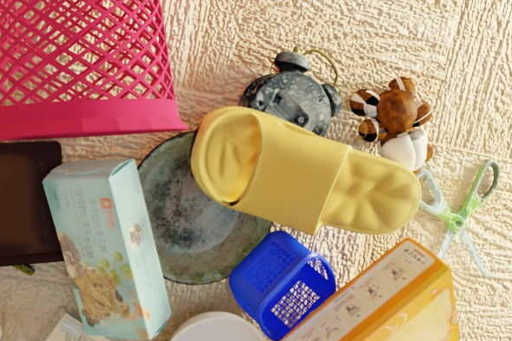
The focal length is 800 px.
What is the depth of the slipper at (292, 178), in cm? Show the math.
Edge pixels: (193, 142), (413, 216)
True size parallel to the image plane ≈ 22.5 cm
Size in the image = √((413 − 193)² + (216 − 142)²) = 232 px
Depth = focal length × true size ÷ size in the image = 800 × 22.5 ÷ 232 = 77.6 cm
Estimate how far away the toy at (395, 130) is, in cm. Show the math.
Edge pixels: (408, 77), (408, 169)
True size parallel to the image plane ≈ 9.9 cm
Size in the image = 169 − 77 = 92 px
Depth = focal length × true size ÷ size in the image = 800 × 9.9 ÷ 92 = 86.1 cm
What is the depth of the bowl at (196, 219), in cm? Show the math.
Edge pixels: (141, 161), (233, 269)
True size parallel to the image plane ≈ 14.5 cm
Size in the image = √((233 − 141)² + (269 − 161)²) = 142 px
Depth = focal length × true size ÷ size in the image = 800 × 14.5 ÷ 142 = 81.7 cm
